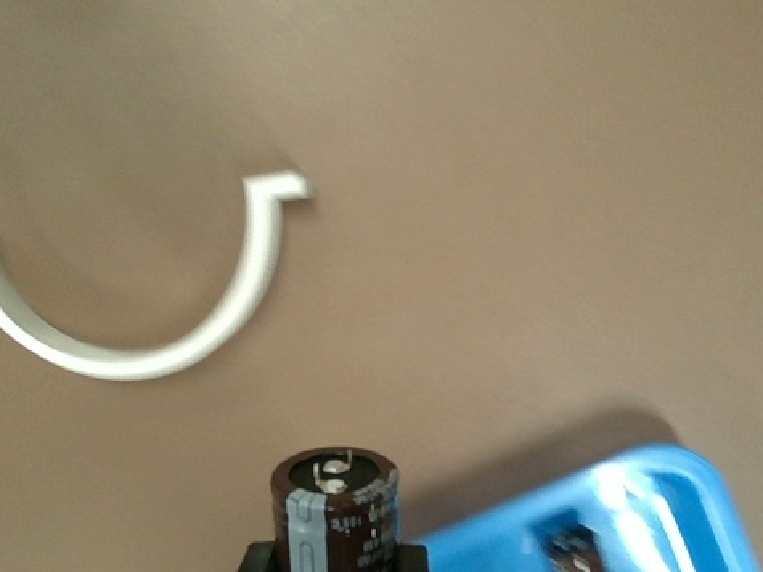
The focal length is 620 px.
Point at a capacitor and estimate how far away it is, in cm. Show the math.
Position in the image: (334, 495)
Edges: (278, 559), (394, 559)
Apparent size = 394 - 278 = 116 px
True size ~ 2.7 cm
Depth = focal length * true size / apparent size = 620 * 2.7 / 116 = 14.4 cm
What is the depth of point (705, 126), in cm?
30.5
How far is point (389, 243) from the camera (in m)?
0.325
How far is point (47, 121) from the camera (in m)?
0.315
